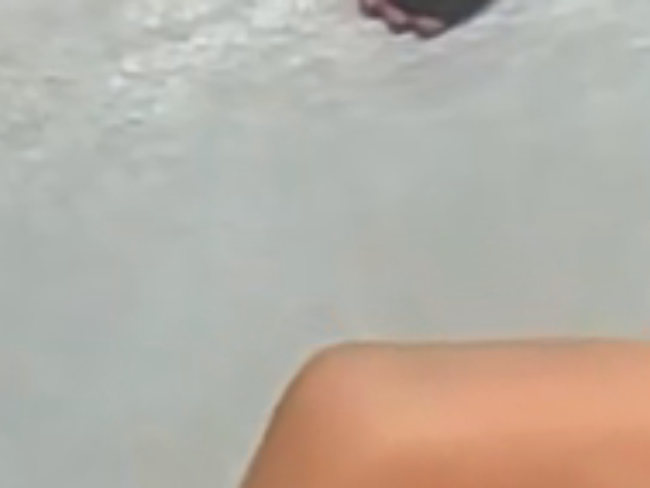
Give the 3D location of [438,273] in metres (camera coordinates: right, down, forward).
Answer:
(0.010, 0.003, 0.179)

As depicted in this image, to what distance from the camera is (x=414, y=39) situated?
7.07 inches

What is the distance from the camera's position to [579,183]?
0.587 ft

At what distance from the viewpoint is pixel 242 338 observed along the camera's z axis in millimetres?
178

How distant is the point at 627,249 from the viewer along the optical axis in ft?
0.585

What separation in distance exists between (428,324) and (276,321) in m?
0.014

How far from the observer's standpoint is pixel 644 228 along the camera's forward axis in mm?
178

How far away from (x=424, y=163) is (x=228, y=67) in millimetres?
20

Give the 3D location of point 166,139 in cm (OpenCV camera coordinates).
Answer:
(-1.4, -0.9, 17.9)

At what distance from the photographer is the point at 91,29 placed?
0.180m

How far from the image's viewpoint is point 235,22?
18.0 cm

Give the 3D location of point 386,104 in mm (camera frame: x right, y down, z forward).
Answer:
(6, -13, 180)

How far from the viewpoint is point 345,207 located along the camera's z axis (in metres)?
0.179

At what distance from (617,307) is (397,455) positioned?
0.067 m

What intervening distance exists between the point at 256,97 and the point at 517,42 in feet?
0.078

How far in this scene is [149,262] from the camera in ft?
0.583
